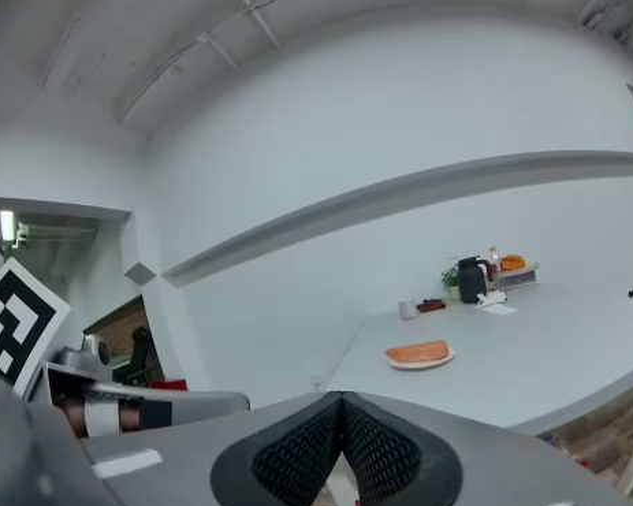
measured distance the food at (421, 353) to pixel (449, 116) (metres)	1.244
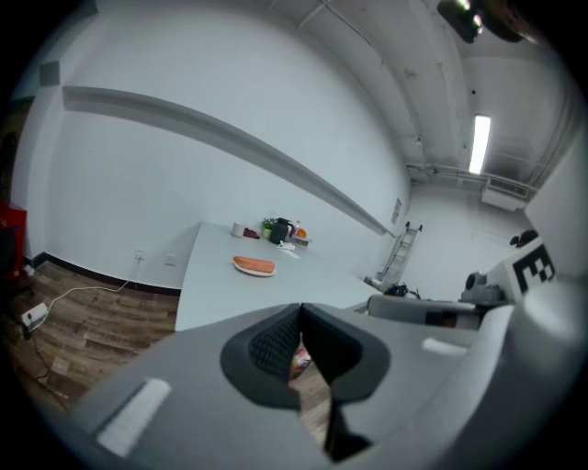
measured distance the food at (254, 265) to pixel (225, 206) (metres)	0.713
